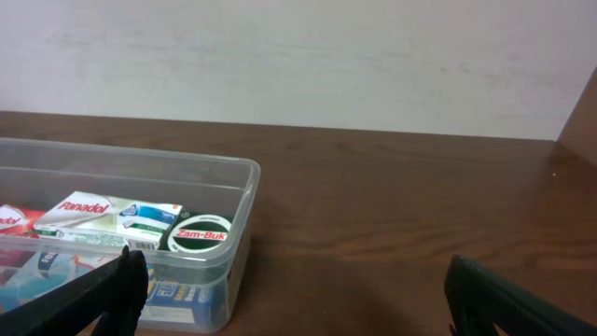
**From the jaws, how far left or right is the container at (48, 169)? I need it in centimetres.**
Left: 26.5 cm

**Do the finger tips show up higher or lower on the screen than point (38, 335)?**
Higher

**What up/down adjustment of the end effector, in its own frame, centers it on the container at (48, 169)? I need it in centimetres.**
Down: 6.4 cm

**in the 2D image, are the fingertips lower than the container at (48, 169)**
Yes

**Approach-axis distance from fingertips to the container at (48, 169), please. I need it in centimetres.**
About 21.6 cm

